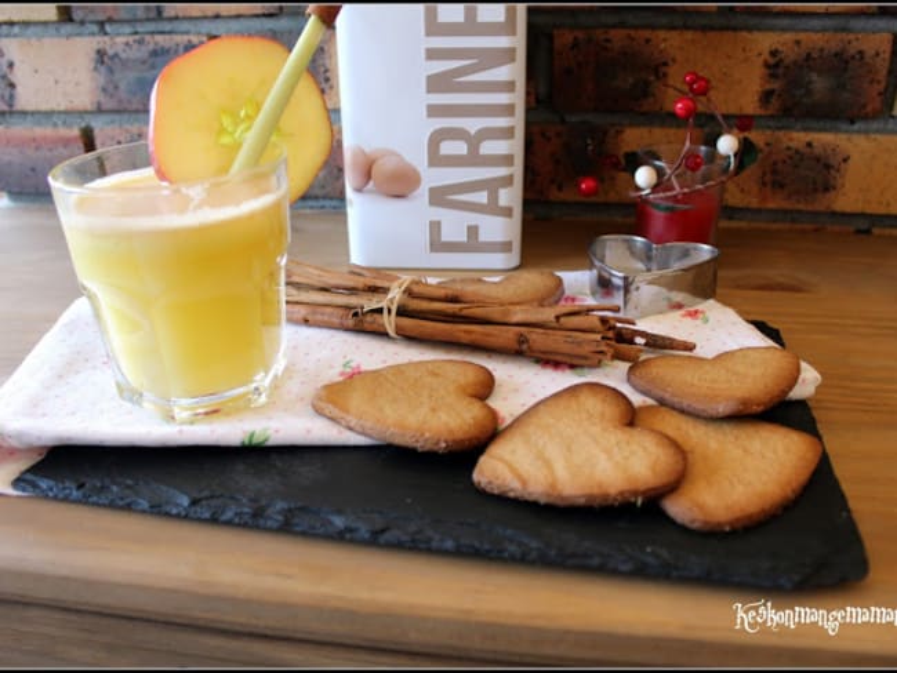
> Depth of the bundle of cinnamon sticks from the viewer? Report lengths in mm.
I'd estimate 476 mm.
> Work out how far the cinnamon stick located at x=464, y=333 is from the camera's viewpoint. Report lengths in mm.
I'd say 470 mm.
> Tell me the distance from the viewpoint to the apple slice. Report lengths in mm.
That's 437 mm.
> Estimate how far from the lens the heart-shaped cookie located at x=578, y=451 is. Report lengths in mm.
395 mm from the camera.
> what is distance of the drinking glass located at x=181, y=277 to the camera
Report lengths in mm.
It's about 412 mm away.
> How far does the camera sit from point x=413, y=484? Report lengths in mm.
The camera is 397 mm from point x=413, y=484.
